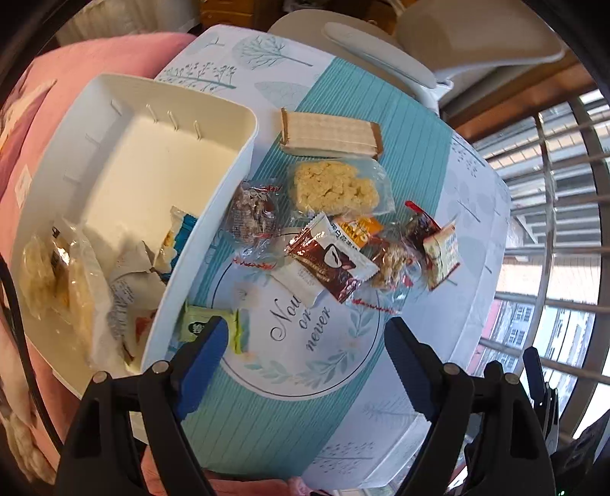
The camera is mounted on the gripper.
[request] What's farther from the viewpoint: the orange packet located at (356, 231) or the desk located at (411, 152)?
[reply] desk
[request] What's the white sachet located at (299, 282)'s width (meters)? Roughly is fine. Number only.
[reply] 0.03
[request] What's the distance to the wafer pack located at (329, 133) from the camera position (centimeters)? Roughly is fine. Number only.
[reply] 25
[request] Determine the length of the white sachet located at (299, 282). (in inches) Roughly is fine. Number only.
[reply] 2
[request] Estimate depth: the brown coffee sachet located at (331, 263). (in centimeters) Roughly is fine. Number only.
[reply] 22
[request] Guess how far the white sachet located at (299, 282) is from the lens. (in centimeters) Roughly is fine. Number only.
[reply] 23
